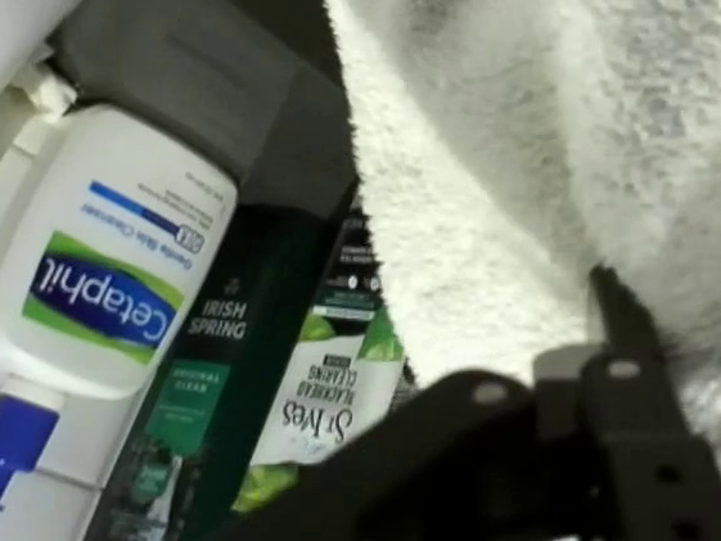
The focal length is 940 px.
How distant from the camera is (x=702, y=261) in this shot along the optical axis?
138mm

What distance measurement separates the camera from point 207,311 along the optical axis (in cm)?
55.9

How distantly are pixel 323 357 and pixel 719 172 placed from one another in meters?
0.31

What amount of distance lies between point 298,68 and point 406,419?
29.3 cm

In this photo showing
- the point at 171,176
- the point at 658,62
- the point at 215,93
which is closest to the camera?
the point at 658,62

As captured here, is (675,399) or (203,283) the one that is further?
(203,283)

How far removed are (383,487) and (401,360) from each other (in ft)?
1.00

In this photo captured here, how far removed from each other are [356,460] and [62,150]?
0.42 meters

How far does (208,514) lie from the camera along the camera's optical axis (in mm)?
497

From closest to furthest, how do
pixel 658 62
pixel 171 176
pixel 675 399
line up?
pixel 675 399 → pixel 658 62 → pixel 171 176

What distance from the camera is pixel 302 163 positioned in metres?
0.49

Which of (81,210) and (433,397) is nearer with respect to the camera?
(433,397)

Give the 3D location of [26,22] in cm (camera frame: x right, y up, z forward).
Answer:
(-11.1, 8.4, 33.6)

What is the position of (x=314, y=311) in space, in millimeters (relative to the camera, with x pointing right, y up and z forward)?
(-21, -19, 451)

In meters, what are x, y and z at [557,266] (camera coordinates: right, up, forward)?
(0.034, 0.001, 0.159)

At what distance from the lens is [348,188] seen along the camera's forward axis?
0.50 meters

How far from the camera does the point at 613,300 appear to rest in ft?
0.48

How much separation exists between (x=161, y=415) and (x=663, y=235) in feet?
1.43

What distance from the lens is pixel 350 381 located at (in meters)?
0.42

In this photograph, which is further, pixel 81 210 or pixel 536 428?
pixel 81 210

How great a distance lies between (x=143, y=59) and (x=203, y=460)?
207 mm

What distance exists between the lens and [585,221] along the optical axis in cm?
15.4

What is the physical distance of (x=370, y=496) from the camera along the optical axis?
0.333 ft
